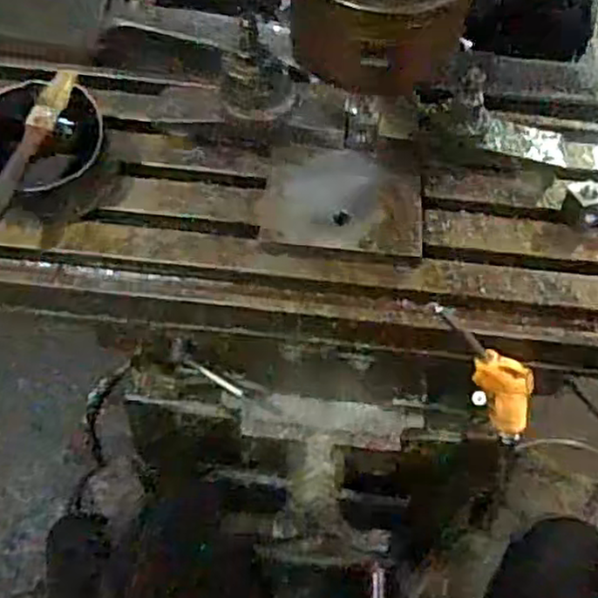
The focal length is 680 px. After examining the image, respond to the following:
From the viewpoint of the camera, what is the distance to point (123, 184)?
55.2 cm

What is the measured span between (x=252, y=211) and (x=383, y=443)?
10.24 inches

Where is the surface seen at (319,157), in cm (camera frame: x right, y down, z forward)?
(1.7, -11.9, 55.8)

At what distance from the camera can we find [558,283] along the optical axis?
0.54 metres

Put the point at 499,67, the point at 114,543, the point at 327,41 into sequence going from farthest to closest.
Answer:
1. the point at 114,543
2. the point at 499,67
3. the point at 327,41

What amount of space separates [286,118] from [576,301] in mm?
277

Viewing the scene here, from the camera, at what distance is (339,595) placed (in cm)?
66.5

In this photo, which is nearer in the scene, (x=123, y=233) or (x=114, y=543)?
(x=123, y=233)

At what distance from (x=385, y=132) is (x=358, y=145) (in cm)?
2.6

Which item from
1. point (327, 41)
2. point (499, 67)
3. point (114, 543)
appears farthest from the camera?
point (114, 543)

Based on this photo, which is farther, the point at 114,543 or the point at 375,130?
the point at 114,543

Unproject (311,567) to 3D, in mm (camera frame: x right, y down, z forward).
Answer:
(14, 247, 679)

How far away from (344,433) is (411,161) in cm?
26.8

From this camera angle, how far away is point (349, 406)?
67.1 cm

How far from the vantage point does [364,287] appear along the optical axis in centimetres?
54.7

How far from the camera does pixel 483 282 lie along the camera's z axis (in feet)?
1.78

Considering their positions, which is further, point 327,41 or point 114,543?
point 114,543

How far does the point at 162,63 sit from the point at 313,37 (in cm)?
16.2

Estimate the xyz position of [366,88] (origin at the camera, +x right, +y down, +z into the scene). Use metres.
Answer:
(0.057, -0.177, 0.550)

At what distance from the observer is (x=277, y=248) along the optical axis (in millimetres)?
539

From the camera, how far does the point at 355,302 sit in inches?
21.53

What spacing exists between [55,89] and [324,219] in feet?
0.79

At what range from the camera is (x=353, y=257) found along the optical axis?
54.2 cm
